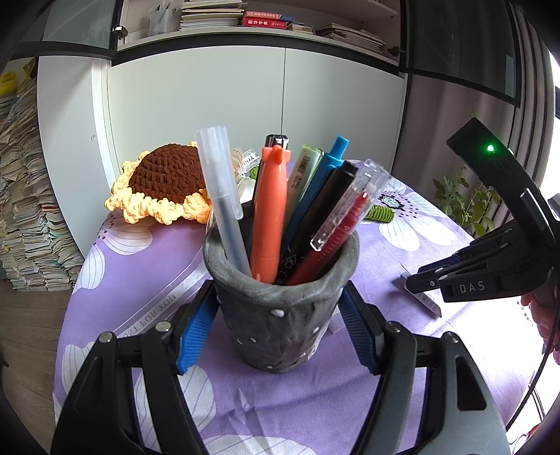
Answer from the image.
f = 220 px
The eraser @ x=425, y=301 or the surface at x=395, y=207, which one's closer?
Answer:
The eraser @ x=425, y=301.
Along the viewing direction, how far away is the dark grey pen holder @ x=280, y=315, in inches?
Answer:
Around 3.0 in.
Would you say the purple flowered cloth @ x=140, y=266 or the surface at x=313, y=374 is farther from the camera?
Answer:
The purple flowered cloth @ x=140, y=266.
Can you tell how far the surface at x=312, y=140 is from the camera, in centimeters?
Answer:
Around 66.8 cm.
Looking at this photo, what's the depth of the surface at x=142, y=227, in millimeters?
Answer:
Around 249 mm.
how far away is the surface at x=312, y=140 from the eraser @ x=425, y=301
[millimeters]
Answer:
Around 620 mm.
